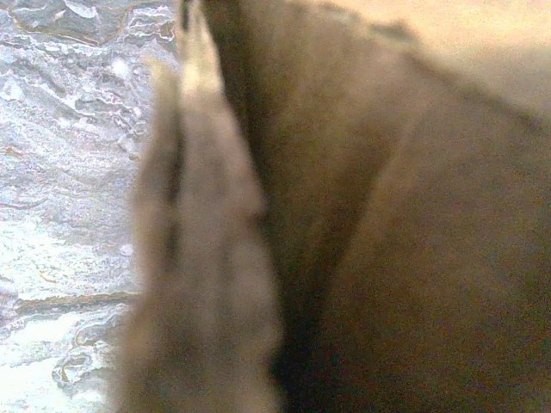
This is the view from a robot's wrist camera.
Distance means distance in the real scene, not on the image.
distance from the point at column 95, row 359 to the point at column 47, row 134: 19.4cm.
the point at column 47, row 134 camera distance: 29.2cm.
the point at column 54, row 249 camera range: 27.5cm.
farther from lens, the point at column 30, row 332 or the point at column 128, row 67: The point at column 128, row 67.
